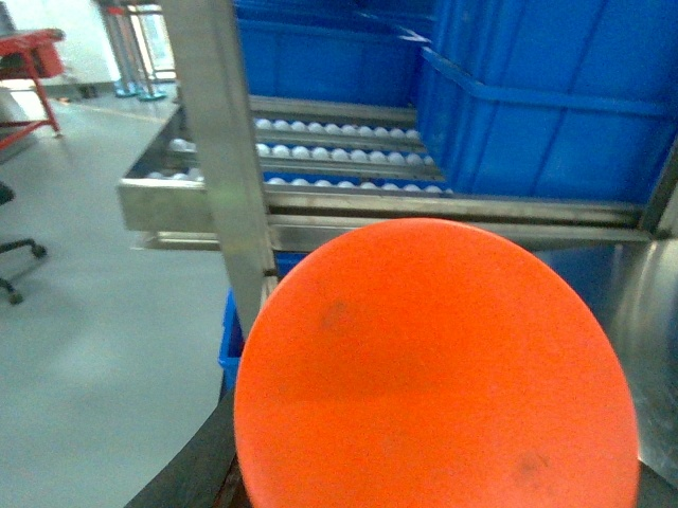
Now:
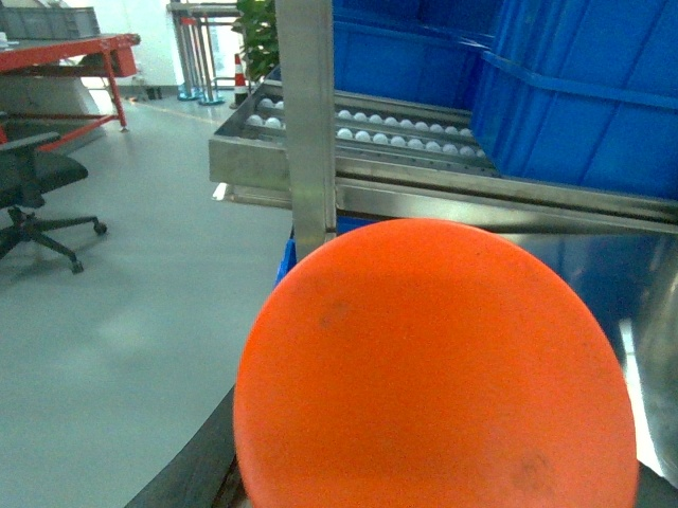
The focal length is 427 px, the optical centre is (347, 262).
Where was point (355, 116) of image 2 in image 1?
[293, 126]
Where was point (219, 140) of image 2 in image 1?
[131, 184]
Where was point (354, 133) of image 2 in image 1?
[291, 150]
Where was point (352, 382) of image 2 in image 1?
moved
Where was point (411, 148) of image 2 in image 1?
[354, 161]
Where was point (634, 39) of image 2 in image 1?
[576, 41]
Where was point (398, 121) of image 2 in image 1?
[340, 127]
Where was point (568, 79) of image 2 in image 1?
[512, 87]
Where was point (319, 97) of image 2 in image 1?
[235, 135]
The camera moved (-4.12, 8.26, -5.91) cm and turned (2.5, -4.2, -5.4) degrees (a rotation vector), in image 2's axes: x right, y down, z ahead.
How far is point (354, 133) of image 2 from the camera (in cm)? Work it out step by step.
In image 1: (291, 150)
Lens distortion: small
With the camera's turn undone = (291, 150) rotated by (-2.5, 4.2, 5.4) degrees = (333, 167)
Parallax in y = 167 - 133 = 34 px
Pixels from centre = 167 - 262 = -95 px
Depth = (focal length * move down - pixels from centre * move ahead) / parallax = (427 * 8.26 - (-95) * (-5.91)) / 34 = (3527.02 - 561.45) / 34 = 2965.57 / 34 = 87.2 cm
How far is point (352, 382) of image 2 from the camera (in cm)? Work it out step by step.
In image 1: it moved, so can't triangulate
Depth ~ 6.6 cm
